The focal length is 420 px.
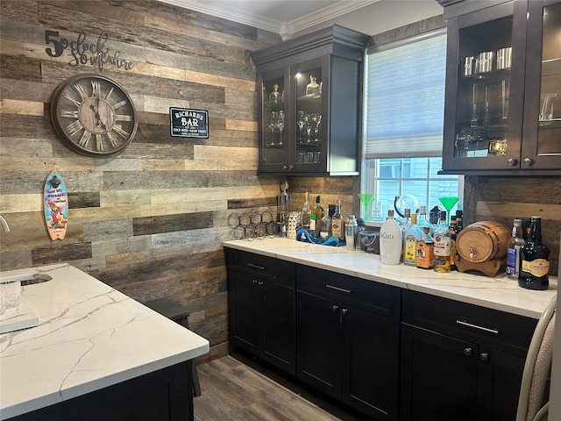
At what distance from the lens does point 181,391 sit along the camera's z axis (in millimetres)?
1354

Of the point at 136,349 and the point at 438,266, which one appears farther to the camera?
the point at 438,266

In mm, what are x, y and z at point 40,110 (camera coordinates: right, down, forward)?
(-1384, -574, 2404)

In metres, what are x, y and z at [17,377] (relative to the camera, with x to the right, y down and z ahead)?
(-0.72, 0.46, 1.13)

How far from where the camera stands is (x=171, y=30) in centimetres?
291

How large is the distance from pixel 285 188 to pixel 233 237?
0.64 meters

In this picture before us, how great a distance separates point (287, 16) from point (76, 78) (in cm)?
170

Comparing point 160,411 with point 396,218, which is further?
point 396,218

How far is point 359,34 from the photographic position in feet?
9.52

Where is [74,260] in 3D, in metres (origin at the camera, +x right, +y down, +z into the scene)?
(-1.28, 0.31, 2.59)

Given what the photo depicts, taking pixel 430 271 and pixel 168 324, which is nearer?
pixel 168 324

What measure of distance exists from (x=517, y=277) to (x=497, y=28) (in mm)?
1226

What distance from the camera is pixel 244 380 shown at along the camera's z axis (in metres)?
2.95

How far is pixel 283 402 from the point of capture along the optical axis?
2670 mm

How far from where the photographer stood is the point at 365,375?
7.57 ft

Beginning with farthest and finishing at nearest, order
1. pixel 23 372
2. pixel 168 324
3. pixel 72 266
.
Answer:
1. pixel 72 266
2. pixel 168 324
3. pixel 23 372

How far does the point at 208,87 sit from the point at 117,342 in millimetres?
2241

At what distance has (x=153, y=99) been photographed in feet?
9.36

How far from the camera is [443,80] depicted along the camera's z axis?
260cm

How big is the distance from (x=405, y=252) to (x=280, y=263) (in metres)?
0.83

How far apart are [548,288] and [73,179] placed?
2632 millimetres

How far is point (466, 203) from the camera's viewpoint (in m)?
2.47

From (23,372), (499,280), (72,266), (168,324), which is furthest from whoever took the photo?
(72,266)
